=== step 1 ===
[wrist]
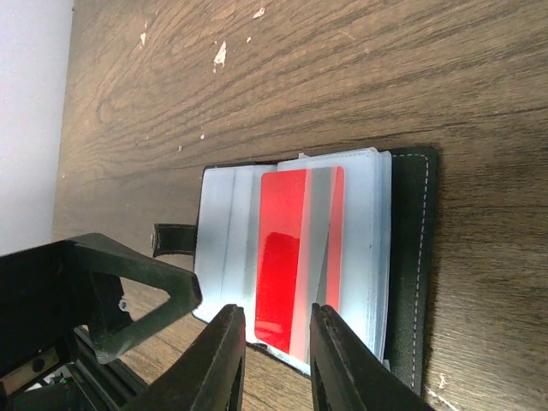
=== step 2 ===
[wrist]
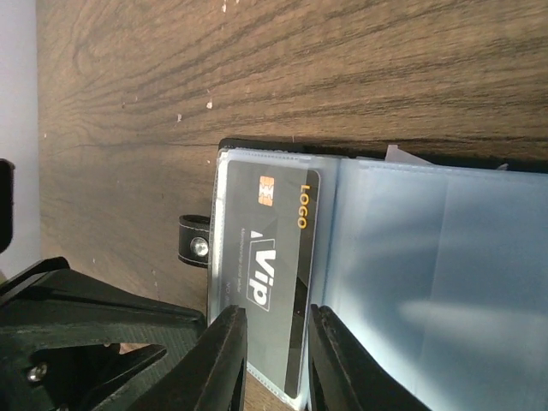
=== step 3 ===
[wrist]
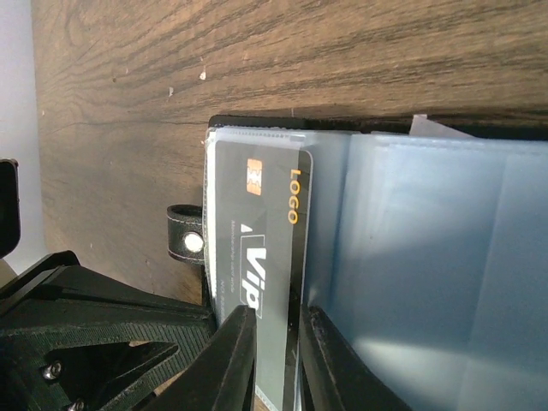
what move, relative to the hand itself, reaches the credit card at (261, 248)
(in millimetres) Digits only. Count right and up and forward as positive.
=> [-5, 14, 19]
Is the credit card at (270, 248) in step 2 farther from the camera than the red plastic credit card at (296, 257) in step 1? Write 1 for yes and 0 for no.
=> 0
